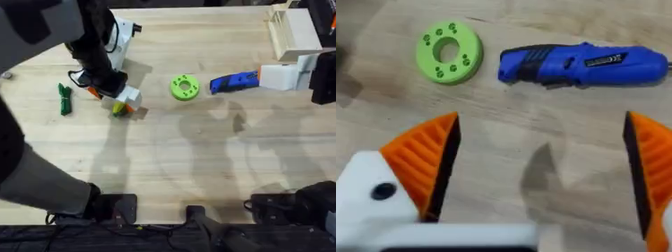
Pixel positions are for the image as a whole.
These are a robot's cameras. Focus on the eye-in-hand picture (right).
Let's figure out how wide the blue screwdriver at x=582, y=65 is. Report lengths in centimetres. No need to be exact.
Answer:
5cm
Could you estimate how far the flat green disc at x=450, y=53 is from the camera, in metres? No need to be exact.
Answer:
0.46m
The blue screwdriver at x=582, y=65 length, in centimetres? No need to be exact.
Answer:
20cm
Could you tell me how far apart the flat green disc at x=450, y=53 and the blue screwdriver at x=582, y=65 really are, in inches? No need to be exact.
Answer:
7in
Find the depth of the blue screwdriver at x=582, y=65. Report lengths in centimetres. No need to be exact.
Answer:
39cm
